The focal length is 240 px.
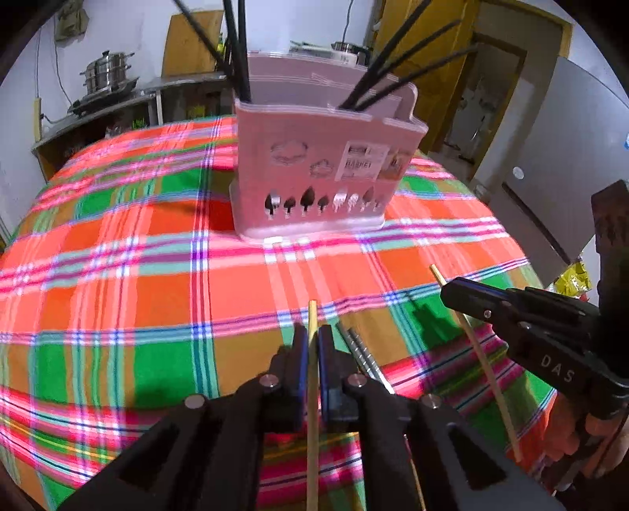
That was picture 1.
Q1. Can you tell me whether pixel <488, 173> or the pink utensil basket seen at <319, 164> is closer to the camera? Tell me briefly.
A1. The pink utensil basket seen at <319, 164> is nearer.

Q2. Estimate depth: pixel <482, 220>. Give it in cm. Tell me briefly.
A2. 28.5 cm, roughly.

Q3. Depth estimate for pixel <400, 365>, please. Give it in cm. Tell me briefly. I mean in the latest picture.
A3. 14.6 cm.

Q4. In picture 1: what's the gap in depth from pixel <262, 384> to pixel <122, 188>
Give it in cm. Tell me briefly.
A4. Pixel <122, 188> sits 12.3 cm further back.

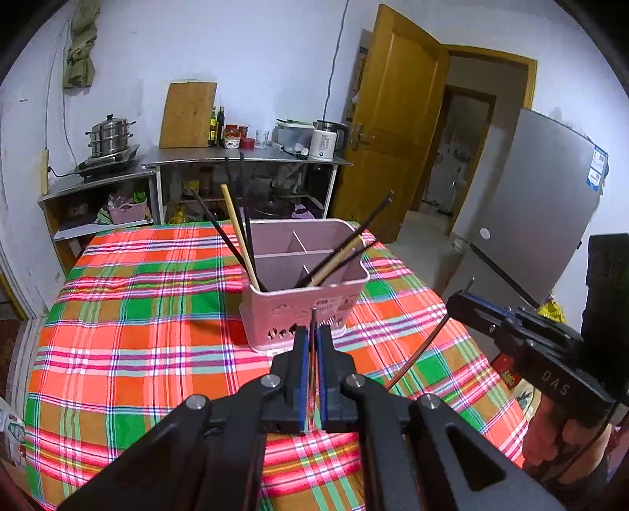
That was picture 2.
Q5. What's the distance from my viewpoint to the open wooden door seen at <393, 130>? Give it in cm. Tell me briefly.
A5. About 145.6 cm from the camera.

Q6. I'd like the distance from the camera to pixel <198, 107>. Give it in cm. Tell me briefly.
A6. It's about 110.8 cm away.

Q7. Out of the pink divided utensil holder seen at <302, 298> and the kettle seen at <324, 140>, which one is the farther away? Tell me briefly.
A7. Probably the kettle.

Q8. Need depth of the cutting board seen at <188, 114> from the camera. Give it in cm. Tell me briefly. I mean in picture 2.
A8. The cutting board seen at <188, 114> sits about 111.2 cm away.

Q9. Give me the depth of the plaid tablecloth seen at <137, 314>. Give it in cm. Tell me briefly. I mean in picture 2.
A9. Its depth is about 28.9 cm.

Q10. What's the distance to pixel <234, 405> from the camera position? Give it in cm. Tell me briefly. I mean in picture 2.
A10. The depth is 6.5 cm.

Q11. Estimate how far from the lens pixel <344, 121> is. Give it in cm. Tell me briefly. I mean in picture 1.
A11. The camera is 13.0 cm from pixel <344, 121>.

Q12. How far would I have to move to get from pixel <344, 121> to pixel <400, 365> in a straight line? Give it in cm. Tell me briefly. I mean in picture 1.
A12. That's roughly 16.3 cm.

